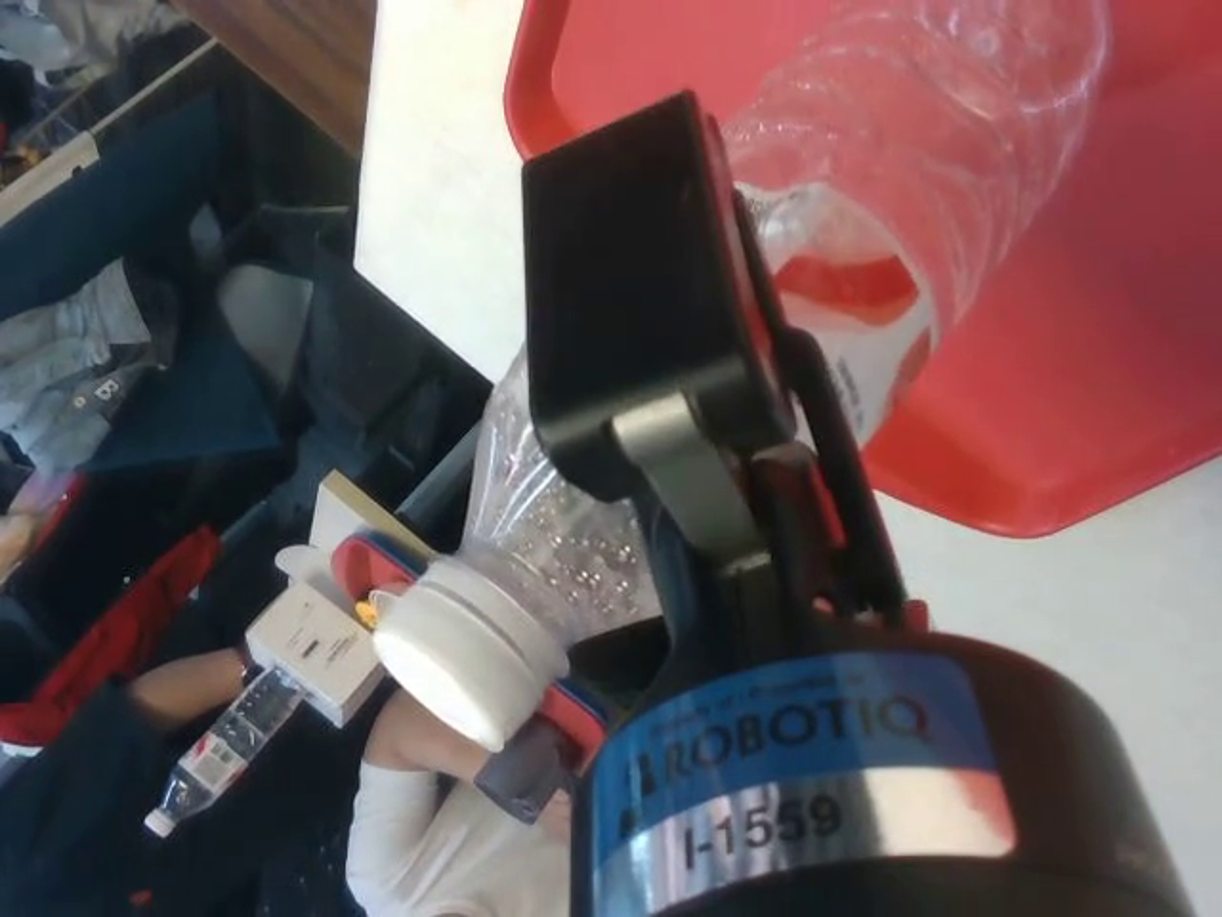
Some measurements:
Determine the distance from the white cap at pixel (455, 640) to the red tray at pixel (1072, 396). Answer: 26.2cm
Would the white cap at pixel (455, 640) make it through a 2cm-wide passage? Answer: no
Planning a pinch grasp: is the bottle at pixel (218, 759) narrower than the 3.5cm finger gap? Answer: no
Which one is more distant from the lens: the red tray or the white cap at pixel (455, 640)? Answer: the red tray
